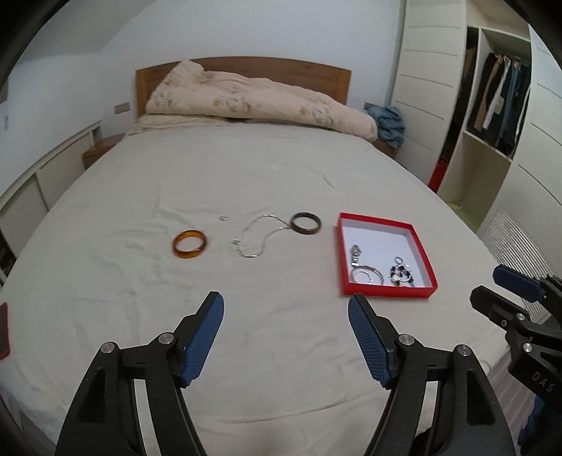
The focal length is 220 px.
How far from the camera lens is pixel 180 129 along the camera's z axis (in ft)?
3.586

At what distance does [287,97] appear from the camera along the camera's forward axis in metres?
1.226

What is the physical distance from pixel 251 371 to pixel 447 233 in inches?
27.40

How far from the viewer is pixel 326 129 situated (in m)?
1.336

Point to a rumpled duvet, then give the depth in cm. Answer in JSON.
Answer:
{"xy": [260, 102], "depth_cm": 115.6}

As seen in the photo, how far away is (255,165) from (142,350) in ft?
2.443

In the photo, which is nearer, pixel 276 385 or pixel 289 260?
pixel 276 385

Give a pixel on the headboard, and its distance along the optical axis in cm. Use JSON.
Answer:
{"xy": [242, 68], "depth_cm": 127.3}

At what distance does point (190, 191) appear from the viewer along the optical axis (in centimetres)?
57.1

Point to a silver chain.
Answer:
(252,253)

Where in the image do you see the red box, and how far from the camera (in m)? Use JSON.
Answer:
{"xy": [383, 291], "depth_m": 0.356}

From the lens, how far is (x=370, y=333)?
0.272 ft

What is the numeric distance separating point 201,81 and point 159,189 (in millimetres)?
1216

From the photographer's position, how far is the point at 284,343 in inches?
11.48

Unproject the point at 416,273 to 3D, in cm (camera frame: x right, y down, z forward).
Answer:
(29.2, 7.7, 41.9)

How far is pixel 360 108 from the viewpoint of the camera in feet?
5.594

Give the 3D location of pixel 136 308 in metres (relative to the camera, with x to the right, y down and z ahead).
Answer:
(-0.255, 0.117, 0.291)

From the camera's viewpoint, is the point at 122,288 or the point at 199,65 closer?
the point at 122,288

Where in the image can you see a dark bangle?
[306,223]

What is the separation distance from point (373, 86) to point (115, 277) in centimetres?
226.0

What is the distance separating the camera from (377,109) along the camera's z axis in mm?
1557

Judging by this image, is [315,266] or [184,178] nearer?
[315,266]

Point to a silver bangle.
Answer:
[368, 275]
